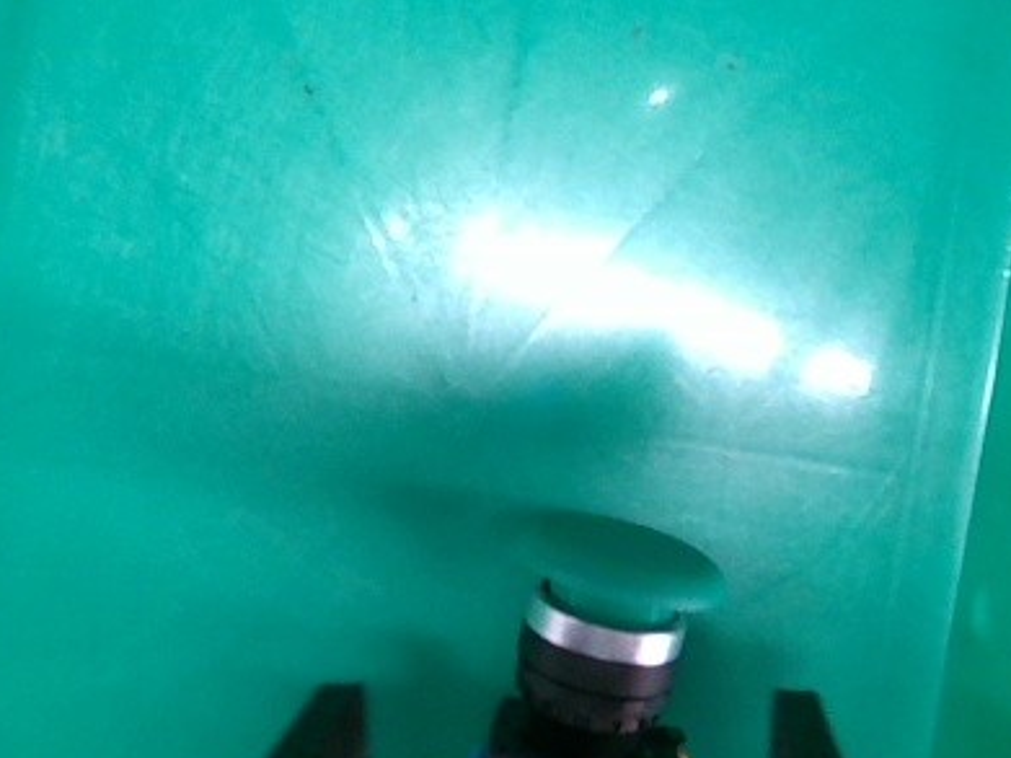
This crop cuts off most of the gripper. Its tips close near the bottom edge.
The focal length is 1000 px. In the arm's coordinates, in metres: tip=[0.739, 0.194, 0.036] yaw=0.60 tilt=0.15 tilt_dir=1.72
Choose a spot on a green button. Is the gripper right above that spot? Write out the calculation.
Green button: pixel (583, 720)
Going straight down, the gripper lands at: (573, 714)
Offset right in the picture ~ 0.002 m
Offset up in the picture ~ -0.001 m
Picture right, in the arm's axes = (cos(yaw), sin(yaw)) = (cos(0.60), sin(0.60)) = (0.825, 0.565)
Picture up, in the arm's axes = (-sin(yaw), cos(yaw)) = (-0.565, 0.825)
Move = offset right * picture right + offset up * picture up = 0.002 * (0.825, 0.565) + (-0.001) * (-0.565, 0.825) = (0.002, 0.000) m
New position = tip + move = (0.739, 0.194) + (0.002, 0.000) = (0.741, 0.194) m
Distance to move = sqrt(0.002**2 + 0.000**2) = 0.002 m
Lined up (within 0.02 m)? 0.002 < 0.02, so yes
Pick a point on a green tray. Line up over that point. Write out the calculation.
Green tray: pixel (453, 138)
Going straight down, the gripper lands at: (573, 714)
Offset right in the picture ~ -0.021 m
Offset up in the picture ~ 0.107 m
Picture right, in the arm's axes = (cos(yaw), sin(yaw)) = (cos(0.60), sin(0.60)) = (0.825, 0.565)
Picture up, in the arm's axes = (-sin(yaw), cos(yaw)) = (-0.565, 0.825)
Move = offset right * picture right + offset up * picture up = -0.021 * (0.825, 0.565) + 0.107 * (-0.565, 0.825) = (-0.078, 0.076) m
New position = tip + move = (0.739, 0.194) + (-0.078, 0.076) = (0.661, 0.270) m
Distance to move = sqrt((-0.078)**2 + 0.076**2) = 0.109 m
Lined up before moving (within 0.02 m)? 0.109 >= 0.02, so no
